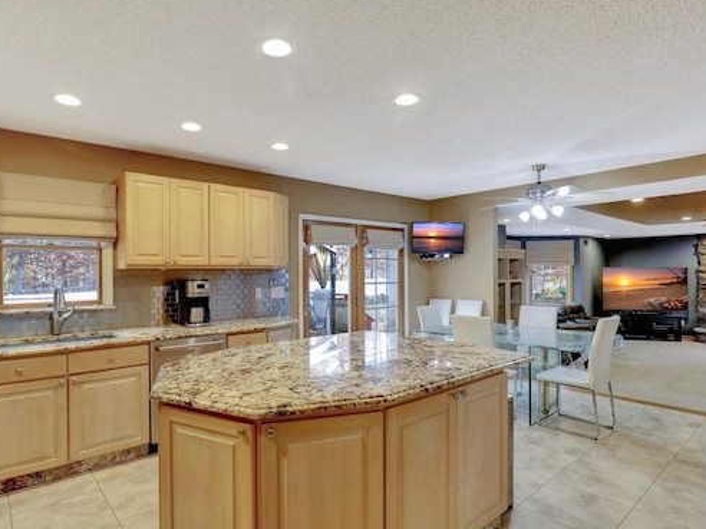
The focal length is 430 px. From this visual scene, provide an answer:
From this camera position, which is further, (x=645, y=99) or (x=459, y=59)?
(x=645, y=99)

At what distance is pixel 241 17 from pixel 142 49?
1.91ft

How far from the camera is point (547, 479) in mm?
2828

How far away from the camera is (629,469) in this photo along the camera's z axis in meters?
2.99

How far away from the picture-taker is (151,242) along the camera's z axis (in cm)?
338

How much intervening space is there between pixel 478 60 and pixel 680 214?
6721 mm

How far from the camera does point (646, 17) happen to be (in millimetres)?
1863

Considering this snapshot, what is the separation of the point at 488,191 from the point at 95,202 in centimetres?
442

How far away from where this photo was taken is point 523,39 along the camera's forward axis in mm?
2007

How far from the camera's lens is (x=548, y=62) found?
2226mm

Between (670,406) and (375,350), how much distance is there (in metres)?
3.72

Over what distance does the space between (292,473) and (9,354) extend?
7.12ft

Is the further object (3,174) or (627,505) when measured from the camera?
(3,174)

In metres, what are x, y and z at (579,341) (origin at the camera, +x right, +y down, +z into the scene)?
(2.00, 0.69, 3.90)

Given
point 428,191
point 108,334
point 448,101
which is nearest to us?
point 448,101

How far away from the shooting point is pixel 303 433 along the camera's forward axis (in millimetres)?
1490

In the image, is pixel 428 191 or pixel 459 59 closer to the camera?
pixel 459 59

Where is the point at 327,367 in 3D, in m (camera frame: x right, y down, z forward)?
(-0.12, 0.49, 2.00)

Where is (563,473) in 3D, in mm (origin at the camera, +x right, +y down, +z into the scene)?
(1403, 1407, 2913)

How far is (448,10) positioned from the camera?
1772 mm

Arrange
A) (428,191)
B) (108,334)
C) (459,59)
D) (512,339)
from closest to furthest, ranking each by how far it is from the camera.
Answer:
(459,59), (108,334), (512,339), (428,191)

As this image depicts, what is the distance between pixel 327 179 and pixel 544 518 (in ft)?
12.2

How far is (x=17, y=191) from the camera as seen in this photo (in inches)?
119
